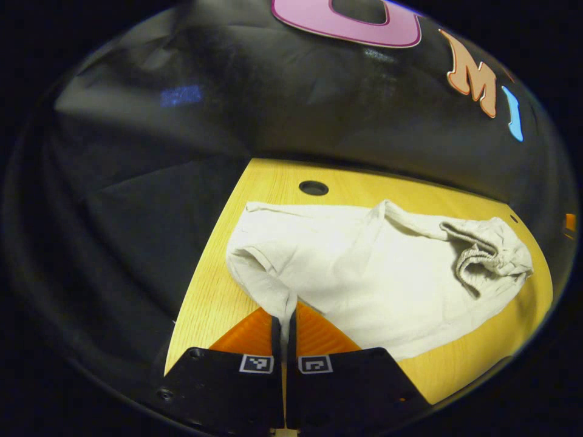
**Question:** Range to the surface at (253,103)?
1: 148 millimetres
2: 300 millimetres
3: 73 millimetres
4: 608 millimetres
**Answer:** 2

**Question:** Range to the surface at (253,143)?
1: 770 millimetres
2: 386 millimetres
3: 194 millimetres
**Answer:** 2

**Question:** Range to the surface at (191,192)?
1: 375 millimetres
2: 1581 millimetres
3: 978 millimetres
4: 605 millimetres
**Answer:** 1

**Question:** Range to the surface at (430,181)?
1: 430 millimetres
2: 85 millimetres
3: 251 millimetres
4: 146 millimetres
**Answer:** 1

